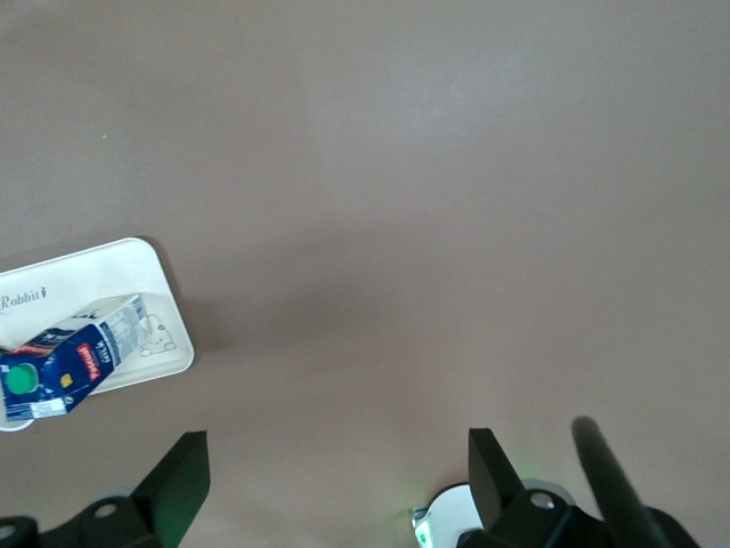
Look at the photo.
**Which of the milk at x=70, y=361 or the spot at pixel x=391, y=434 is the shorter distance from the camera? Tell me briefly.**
The milk at x=70, y=361, it seems.

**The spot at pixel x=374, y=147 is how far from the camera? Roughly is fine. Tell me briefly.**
Around 61 cm.

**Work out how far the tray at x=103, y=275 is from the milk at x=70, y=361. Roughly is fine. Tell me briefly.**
Close to 19 cm.

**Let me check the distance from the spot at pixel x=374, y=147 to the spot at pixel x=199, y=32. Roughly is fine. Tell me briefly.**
About 28 cm apart.

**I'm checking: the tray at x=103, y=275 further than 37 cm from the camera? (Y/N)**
Y

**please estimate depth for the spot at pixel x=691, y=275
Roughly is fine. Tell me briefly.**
The camera is 65 cm from the spot at pixel x=691, y=275.

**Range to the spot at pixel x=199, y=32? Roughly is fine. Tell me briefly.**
58 cm.

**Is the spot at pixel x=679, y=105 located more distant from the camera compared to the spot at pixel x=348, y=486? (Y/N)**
N

